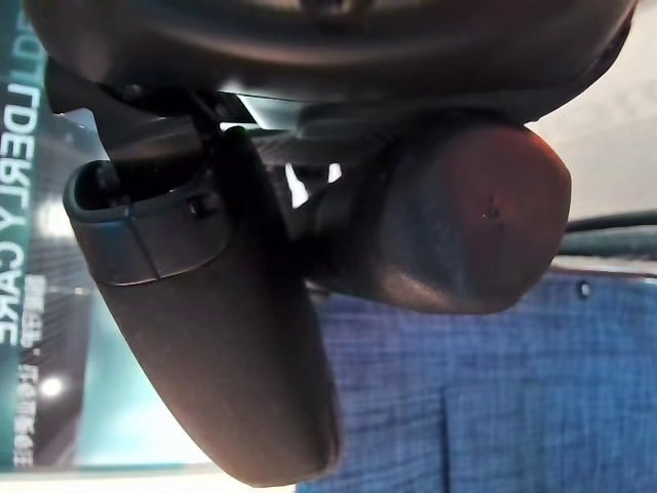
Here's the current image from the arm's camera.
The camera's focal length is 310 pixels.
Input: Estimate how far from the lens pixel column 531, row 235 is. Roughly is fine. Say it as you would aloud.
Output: Two inches
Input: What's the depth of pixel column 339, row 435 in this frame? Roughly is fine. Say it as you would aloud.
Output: Four inches
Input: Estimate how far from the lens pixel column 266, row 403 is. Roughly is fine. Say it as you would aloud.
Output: Three inches
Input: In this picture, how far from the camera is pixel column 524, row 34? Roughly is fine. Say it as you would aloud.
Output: Two inches
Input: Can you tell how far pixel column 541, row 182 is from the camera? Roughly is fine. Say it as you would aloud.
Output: Two inches
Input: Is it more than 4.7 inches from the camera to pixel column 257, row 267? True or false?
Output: False
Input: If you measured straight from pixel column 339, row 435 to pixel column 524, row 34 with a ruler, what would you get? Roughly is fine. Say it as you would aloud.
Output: Four inches
